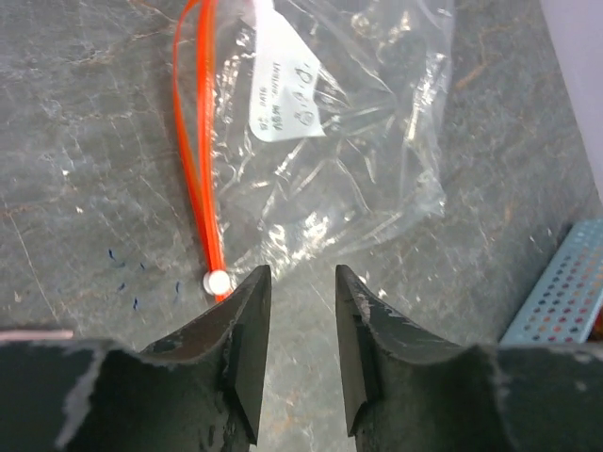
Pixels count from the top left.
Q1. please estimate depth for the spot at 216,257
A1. 0.251 m.

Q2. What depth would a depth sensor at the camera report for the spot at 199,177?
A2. 0.254 m.

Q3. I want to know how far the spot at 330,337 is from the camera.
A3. 0.298 m.

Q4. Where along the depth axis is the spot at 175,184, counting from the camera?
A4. 0.255 m.

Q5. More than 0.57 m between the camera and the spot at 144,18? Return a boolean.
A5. False

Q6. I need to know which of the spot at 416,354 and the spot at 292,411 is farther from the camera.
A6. The spot at 292,411.

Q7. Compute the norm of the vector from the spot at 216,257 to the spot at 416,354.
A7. 0.203 m.

